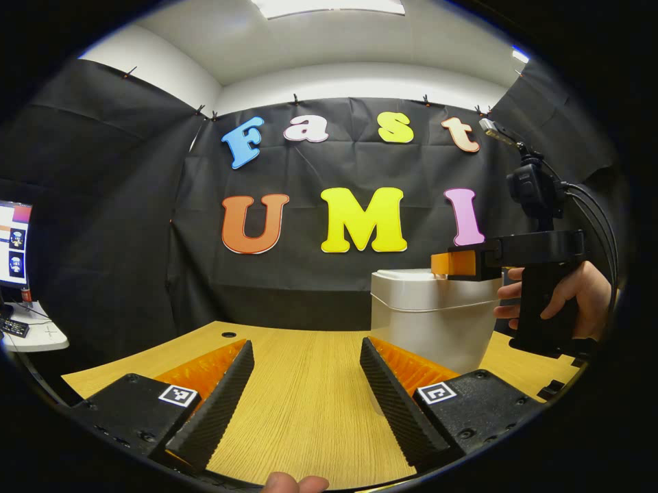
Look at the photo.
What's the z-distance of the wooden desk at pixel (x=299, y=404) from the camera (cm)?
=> 29.0cm or so.
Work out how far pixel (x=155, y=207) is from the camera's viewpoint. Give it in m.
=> 0.723m from the camera.
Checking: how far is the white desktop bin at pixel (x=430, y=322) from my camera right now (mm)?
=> Roughly 246mm from the viewpoint.
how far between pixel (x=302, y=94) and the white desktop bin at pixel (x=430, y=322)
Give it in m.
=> Straight line: 1.415m.
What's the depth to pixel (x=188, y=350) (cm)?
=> Roughly 43.4cm from the viewpoint.
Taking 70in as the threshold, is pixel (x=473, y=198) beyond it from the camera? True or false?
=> False.
